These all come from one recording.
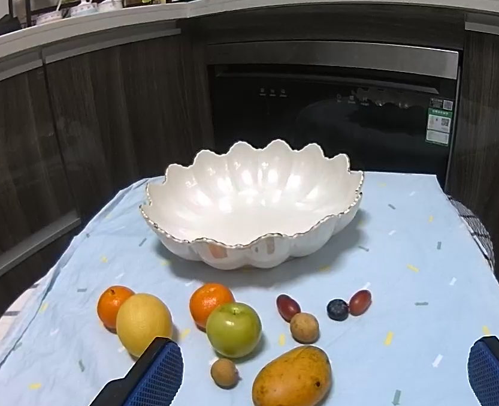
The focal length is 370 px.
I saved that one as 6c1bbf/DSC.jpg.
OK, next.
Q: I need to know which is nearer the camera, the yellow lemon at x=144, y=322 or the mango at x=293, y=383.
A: mango
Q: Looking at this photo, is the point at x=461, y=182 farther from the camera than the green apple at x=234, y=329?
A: Yes.
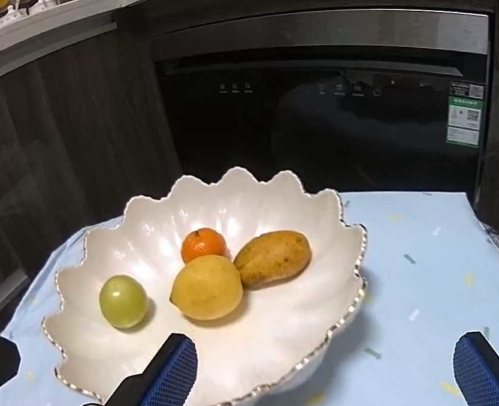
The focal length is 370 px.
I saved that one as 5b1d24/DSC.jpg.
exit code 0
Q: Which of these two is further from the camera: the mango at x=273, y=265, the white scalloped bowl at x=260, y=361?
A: mango
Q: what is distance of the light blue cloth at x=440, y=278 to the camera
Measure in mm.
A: 299
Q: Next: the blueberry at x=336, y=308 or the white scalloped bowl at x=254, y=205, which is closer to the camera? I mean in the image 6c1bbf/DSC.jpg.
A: blueberry
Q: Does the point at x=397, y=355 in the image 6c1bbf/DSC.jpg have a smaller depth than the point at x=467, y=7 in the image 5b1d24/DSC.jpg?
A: Yes.
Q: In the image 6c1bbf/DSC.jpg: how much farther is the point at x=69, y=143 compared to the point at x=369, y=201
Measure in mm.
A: 168
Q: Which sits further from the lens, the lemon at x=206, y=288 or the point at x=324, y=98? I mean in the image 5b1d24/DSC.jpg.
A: point at x=324, y=98
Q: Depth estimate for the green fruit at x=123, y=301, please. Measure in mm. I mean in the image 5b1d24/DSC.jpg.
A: 310
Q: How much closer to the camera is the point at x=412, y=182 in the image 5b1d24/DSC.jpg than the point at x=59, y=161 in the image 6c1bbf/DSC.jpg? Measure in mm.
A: 190
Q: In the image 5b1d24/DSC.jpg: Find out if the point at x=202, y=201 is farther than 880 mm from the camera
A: No.
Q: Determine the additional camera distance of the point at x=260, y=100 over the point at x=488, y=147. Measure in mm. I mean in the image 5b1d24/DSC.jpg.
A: 188
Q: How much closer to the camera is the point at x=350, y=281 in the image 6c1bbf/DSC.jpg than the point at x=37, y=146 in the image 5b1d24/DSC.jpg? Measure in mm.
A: 196
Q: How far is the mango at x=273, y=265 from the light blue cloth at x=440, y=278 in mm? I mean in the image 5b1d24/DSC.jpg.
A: 154
